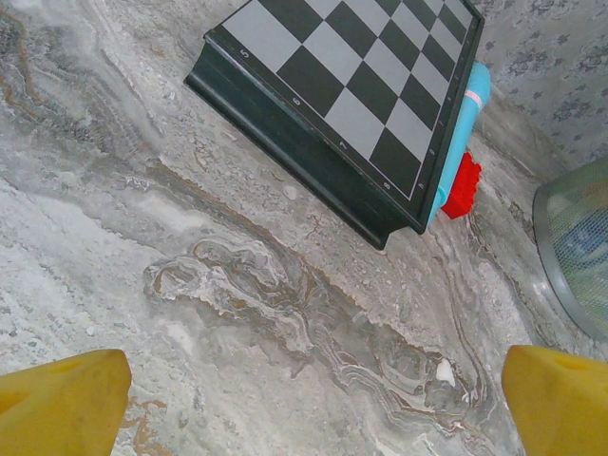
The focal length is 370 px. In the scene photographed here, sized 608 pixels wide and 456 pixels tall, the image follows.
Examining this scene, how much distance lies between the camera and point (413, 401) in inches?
10.00

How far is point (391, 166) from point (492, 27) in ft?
1.23

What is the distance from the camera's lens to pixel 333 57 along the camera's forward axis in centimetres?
25.9

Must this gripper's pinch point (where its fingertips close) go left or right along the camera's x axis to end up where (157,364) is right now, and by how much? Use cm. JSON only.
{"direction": "left", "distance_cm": 7.3}

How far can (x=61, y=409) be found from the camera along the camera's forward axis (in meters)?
0.07

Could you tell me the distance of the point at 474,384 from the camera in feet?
0.97

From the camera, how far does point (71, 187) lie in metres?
0.18

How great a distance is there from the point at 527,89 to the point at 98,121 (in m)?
0.58

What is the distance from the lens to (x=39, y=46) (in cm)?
19.1

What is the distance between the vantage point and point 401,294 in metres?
0.28

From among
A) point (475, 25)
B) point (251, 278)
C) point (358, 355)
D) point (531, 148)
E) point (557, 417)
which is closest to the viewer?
point (557, 417)

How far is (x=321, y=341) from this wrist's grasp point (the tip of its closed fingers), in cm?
14.0

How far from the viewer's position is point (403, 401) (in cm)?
24.9

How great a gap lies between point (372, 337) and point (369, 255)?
5.9 cm

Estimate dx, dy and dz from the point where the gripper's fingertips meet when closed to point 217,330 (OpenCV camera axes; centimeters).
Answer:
(-4.9, 1.8, 10.3)

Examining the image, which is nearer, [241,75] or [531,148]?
[241,75]

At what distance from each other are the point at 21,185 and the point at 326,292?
17.2 cm

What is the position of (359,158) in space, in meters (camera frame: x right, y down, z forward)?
(0.033, -0.045, 0.239)

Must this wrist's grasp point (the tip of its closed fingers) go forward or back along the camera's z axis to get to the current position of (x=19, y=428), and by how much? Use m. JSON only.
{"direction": "back", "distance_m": 0.031}

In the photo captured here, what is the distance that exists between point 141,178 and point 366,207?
14.3 cm

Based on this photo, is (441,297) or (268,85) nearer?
(268,85)

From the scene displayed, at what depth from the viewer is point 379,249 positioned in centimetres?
28.0

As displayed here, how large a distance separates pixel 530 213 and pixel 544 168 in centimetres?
11.7

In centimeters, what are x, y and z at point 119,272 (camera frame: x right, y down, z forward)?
(-9.1, 2.1, 17.8)

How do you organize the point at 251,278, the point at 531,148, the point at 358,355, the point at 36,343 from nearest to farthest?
the point at 36,343
the point at 251,278
the point at 358,355
the point at 531,148

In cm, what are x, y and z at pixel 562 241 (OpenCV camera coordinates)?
(28.1, 1.5, 40.8)

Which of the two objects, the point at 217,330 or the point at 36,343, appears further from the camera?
the point at 217,330
